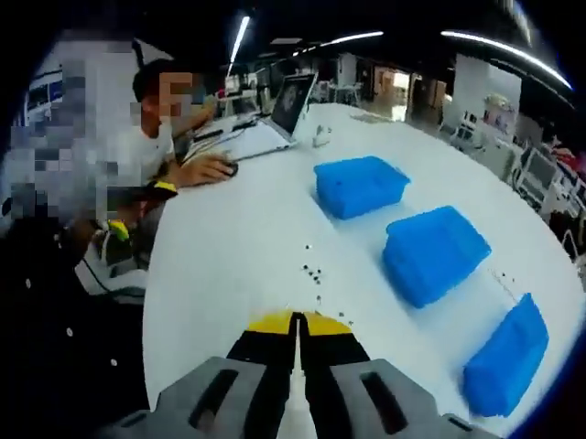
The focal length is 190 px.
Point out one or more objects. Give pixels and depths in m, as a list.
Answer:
- bins (361, 187): 0.326 m
- laptop (295, 101): 0.573 m
- resistors (315, 276): 0.253 m

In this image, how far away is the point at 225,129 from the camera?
3.073 ft

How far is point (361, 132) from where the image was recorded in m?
0.737

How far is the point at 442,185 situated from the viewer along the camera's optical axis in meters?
0.409

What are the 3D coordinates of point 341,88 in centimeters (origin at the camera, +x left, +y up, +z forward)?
(-109.5, 328.3, 388.5)

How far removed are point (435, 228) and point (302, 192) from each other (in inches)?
10.54

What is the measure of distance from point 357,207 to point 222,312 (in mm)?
267

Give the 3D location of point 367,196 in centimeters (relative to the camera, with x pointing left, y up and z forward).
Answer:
(-12.1, 4.2, 31.4)

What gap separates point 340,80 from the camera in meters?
3.770

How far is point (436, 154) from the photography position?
0.573 metres

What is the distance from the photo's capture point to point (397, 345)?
16.7 cm

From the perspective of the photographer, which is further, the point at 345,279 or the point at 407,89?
the point at 407,89

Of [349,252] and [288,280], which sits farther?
[349,252]

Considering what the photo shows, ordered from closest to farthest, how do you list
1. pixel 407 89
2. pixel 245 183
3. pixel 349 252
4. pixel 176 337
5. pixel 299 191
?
pixel 176 337, pixel 349 252, pixel 299 191, pixel 245 183, pixel 407 89

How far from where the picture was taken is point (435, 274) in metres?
0.182

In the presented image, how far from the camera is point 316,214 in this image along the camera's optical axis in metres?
0.348

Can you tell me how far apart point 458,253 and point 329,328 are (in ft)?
0.846

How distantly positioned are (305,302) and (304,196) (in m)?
0.227
